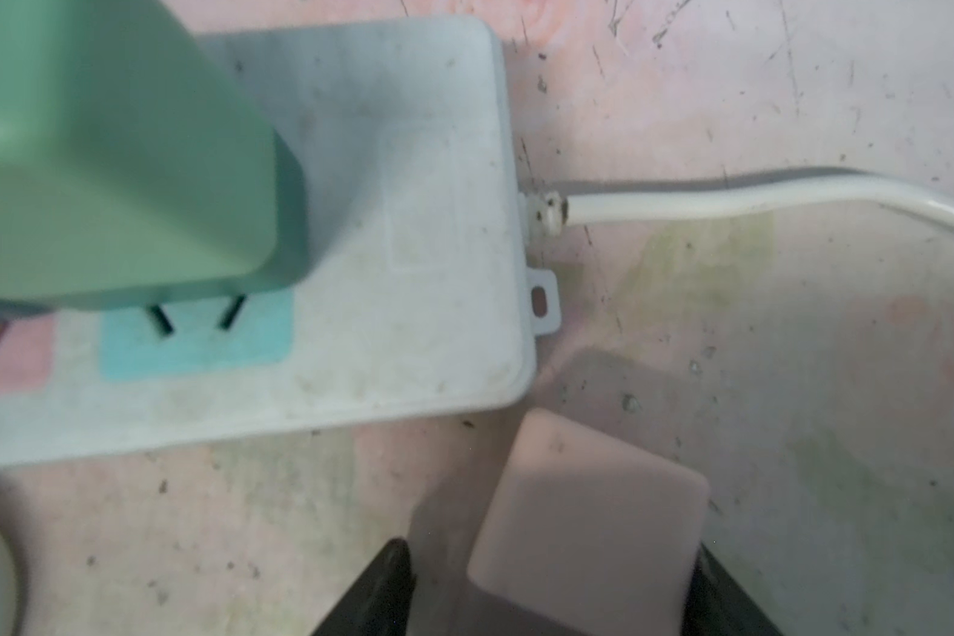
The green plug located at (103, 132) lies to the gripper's left.
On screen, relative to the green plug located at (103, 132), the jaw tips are lower.
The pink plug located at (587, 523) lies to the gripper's right.
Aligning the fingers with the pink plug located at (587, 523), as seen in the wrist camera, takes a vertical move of 0.8 inches up.
